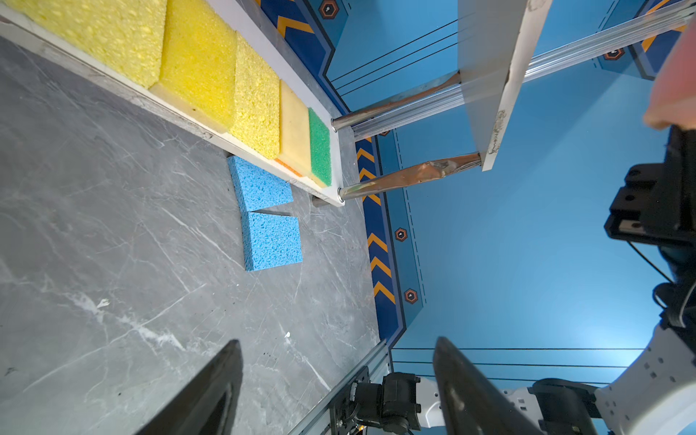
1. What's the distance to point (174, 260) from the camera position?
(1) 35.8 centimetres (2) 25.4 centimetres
2
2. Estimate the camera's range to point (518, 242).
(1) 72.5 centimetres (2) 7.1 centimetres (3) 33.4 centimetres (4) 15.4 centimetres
1
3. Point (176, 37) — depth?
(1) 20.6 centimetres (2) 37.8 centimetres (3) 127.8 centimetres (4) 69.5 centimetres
1
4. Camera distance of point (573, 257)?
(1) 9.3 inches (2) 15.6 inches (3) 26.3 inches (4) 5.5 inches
3
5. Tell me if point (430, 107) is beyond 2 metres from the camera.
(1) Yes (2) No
2
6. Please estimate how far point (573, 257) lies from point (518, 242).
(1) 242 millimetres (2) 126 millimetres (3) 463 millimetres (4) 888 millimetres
2
